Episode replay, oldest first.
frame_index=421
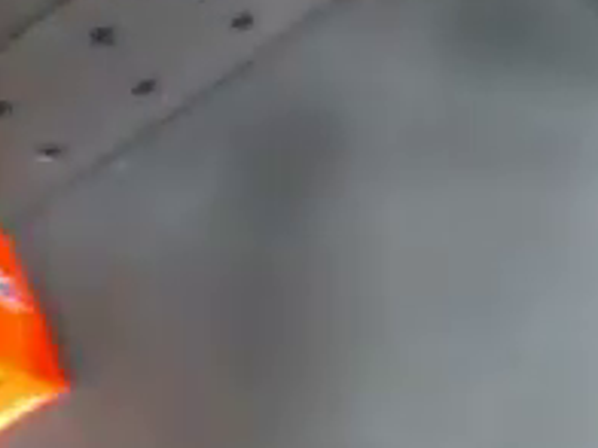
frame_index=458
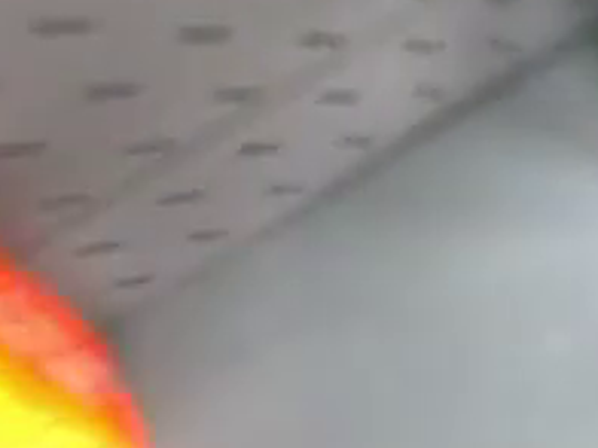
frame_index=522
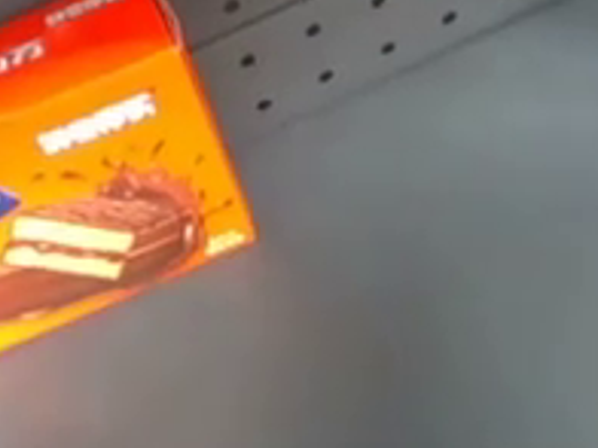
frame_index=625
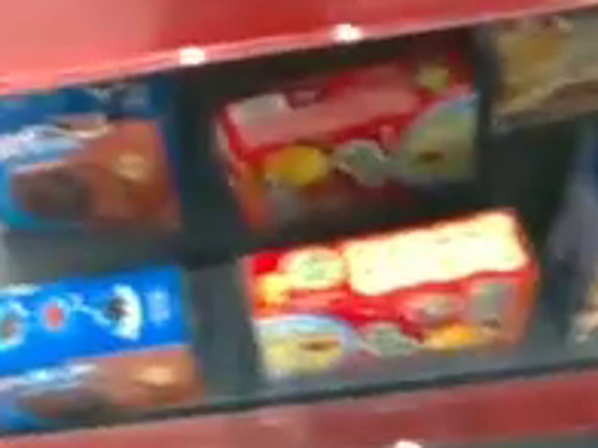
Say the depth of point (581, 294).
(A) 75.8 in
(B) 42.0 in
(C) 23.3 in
C
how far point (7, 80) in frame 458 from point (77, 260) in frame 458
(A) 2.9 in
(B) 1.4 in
A
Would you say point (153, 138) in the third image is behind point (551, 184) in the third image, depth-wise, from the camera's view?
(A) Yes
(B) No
B
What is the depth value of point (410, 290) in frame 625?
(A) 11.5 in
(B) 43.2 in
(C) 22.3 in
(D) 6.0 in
C
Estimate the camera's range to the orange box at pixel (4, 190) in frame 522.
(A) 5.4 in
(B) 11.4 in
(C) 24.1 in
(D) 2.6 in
B
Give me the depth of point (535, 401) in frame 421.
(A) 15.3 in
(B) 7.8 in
B
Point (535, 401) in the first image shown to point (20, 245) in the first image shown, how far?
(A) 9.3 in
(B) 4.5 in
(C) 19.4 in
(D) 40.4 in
B
